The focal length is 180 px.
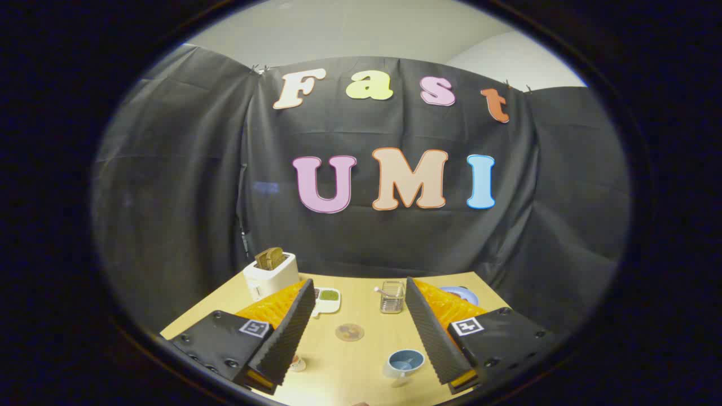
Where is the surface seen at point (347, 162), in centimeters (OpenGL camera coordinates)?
(-8.1, 24.4, -79.7)

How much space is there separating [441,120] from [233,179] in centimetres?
113.7

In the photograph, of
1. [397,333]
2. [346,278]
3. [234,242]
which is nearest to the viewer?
[397,333]

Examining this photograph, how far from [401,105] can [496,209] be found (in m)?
0.766

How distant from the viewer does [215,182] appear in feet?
2.387

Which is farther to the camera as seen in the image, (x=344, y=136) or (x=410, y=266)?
(x=410, y=266)

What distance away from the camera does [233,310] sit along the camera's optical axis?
42.2 cm

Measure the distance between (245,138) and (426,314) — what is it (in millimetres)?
1162

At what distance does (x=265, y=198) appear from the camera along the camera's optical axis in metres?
0.857

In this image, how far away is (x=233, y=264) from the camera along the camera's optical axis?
32.48 inches

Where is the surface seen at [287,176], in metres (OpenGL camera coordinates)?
(-0.384, 0.188, -0.834)

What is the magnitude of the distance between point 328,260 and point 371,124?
780 mm

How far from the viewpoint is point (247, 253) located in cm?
89.4

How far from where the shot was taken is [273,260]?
0.553 metres

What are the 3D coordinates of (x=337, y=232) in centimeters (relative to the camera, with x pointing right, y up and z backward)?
(-13.7, -12.2, -86.5)

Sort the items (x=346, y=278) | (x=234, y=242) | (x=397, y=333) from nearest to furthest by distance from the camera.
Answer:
(x=397, y=333), (x=346, y=278), (x=234, y=242)

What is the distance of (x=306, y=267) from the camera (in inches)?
35.66

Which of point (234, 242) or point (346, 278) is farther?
point (234, 242)

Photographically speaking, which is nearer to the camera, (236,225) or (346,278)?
(346,278)

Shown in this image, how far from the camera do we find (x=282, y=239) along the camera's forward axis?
34.91 inches

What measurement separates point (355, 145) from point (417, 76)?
567 mm

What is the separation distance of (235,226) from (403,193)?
92.5 cm

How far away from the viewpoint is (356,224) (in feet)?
2.795
